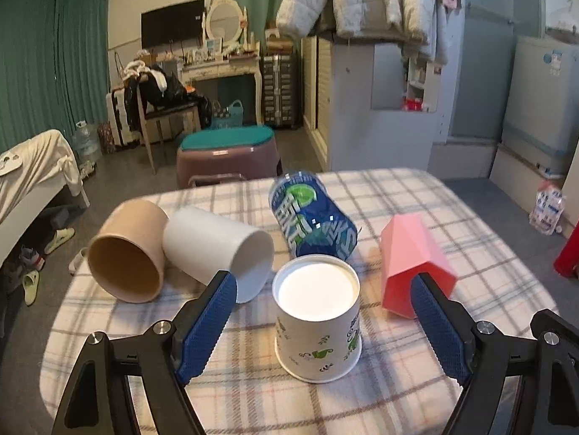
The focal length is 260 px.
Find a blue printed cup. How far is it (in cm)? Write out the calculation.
Location: (313, 218)
Edges: (285, 241), (334, 202)
Size in the image = sqrt((334 - 285)**2 + (241 - 202)**2) = 63 px
True size ~ 6.3 cm
Distance = focal length * true size / size in the image = 260 * 6.3 / 63 = 26.0 cm
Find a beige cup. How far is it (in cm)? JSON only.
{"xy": [128, 250], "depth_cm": 24.6}
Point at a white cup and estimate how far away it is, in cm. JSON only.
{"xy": [221, 248], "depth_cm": 20.1}
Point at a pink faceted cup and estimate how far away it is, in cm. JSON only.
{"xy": [412, 259], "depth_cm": 19.7}
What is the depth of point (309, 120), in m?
2.181
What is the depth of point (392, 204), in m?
0.379
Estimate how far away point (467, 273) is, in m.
0.257
